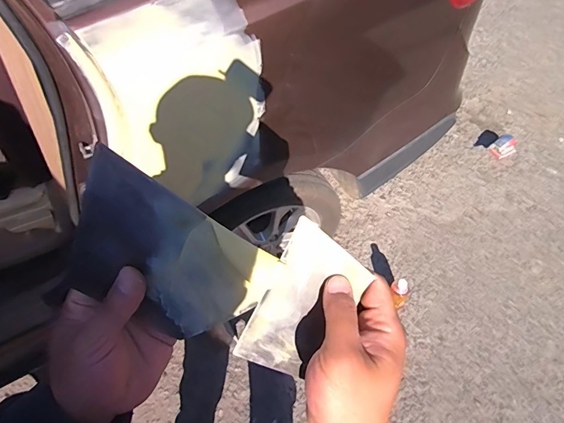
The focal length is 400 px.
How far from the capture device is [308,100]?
0.940 m

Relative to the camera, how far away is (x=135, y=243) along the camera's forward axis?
0.262 metres

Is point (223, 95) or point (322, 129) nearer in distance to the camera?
point (223, 95)

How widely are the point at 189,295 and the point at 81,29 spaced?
582 millimetres

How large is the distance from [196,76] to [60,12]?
0.241 metres

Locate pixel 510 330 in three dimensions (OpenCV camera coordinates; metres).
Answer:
(0.831, 0.435, 1.454)

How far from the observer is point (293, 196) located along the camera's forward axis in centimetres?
121.2

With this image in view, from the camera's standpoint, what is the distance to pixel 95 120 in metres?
0.793

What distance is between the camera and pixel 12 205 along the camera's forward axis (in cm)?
105.8

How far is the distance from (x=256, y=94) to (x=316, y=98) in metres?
0.167

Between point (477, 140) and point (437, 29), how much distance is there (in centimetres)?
109.7

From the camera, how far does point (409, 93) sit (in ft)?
3.806

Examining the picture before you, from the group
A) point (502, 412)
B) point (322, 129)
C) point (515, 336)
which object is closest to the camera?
point (322, 129)

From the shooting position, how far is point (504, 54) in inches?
94.82

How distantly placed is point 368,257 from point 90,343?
4.915 feet

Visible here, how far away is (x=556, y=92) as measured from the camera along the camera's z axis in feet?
7.102

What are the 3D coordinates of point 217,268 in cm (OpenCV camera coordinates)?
(-4.7, 4.1, 28.5)

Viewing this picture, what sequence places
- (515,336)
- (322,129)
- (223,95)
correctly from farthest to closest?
1. (515,336)
2. (322,129)
3. (223,95)

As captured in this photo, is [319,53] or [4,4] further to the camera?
[319,53]

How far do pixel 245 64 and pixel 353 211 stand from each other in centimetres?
112.3

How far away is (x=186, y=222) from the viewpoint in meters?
0.255

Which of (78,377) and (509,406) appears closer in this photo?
(78,377)

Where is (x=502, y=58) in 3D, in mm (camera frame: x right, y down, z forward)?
(1318, -916, 2386)
